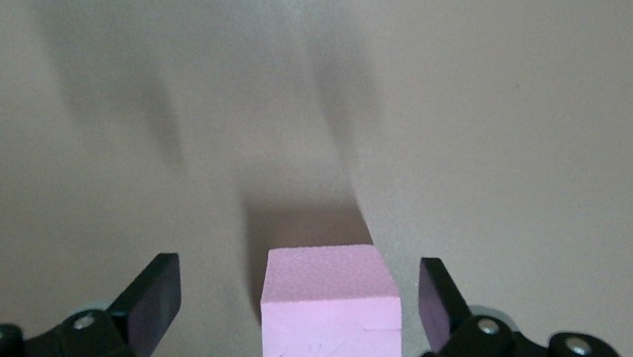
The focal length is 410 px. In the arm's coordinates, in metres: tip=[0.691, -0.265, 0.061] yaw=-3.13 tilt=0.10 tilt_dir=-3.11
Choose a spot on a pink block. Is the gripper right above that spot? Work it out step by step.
Pink block: pixel (330, 309)
Spot straight below the gripper: (296, 224)
Error right in the image ~ 0.013 m
Error up in the image ~ -0.017 m
Image right, in the arm's axes = (cos(yaw), sin(yaw)) = (cos(-3.13), sin(-3.13)) = (-1.000, -0.012)
Image up, in the arm's axes = (-sin(yaw), cos(yaw)) = (0.012, -1.000)
Move = error right * image right + error up * image up = 0.013 * (-1.000, -0.012) + (-0.017) * (0.012, -1.000) = (-0.013, 0.017) m
New position = tip + move = (0.691, -0.265) + (-0.013, 0.017) = (0.678, -0.248) m
Distance to move = sqrt((-0.013)**2 + 0.017**2) = 0.021 m
Lined up (within 0.02 m)? 0.021 >= 0.02, so no
